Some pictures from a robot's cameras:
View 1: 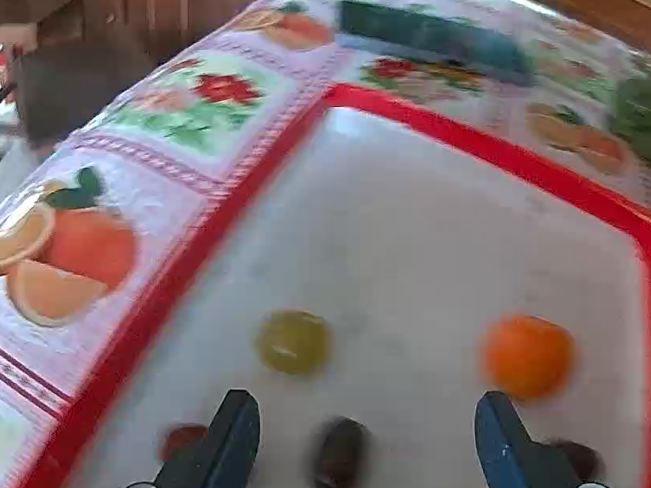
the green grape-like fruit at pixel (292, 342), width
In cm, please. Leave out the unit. 2.6
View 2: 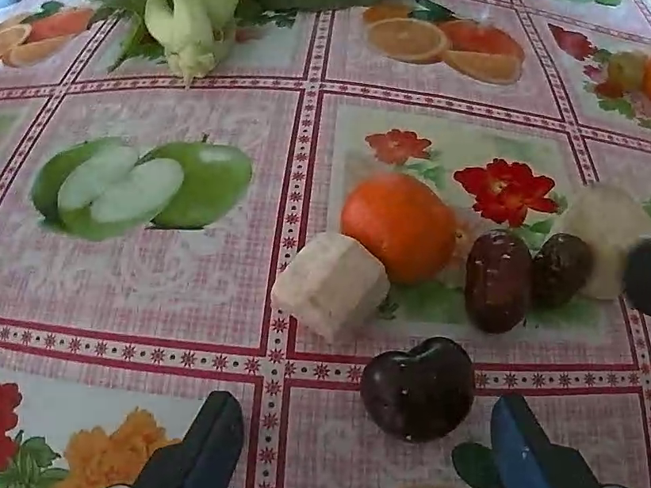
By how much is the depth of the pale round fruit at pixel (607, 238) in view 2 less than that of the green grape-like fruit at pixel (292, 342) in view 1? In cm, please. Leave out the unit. 3.1
